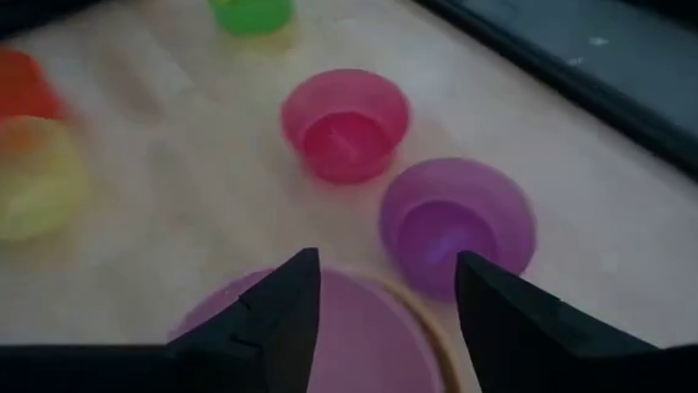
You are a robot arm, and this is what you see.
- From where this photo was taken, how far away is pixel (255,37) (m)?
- Looks like 0.505 m.
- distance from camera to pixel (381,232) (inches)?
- I'd say 12.8 in.
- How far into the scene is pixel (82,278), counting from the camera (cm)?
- About 33.6 cm from the camera.
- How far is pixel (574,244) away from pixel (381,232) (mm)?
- Straight line: 169 mm.
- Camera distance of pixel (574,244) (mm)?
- Roughly 342 mm from the viewpoint.
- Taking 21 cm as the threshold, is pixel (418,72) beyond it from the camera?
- Yes.
